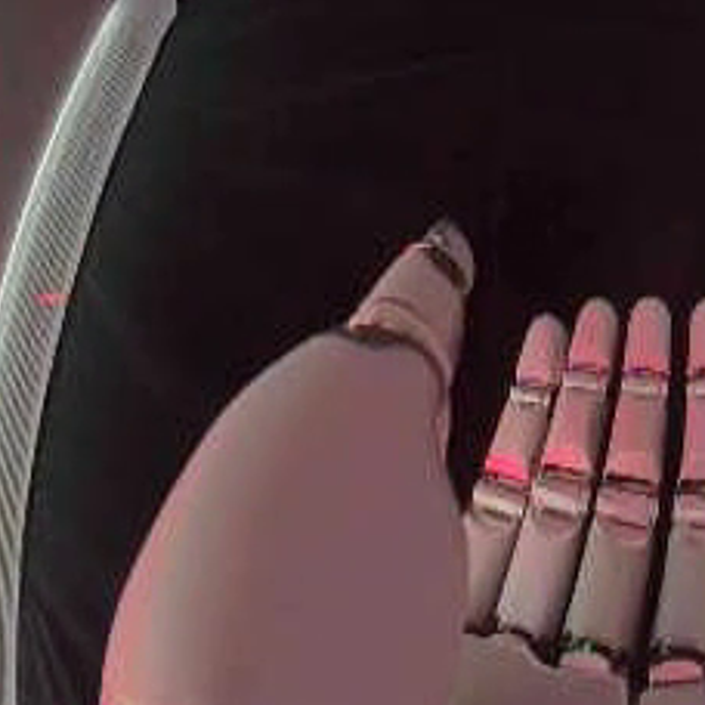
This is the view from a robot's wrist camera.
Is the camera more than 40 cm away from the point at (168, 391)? Yep
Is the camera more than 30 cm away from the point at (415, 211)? Yep
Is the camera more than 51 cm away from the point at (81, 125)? Yep
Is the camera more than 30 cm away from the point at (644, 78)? Yep
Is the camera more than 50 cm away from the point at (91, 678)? Yep
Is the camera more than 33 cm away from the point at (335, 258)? Yep
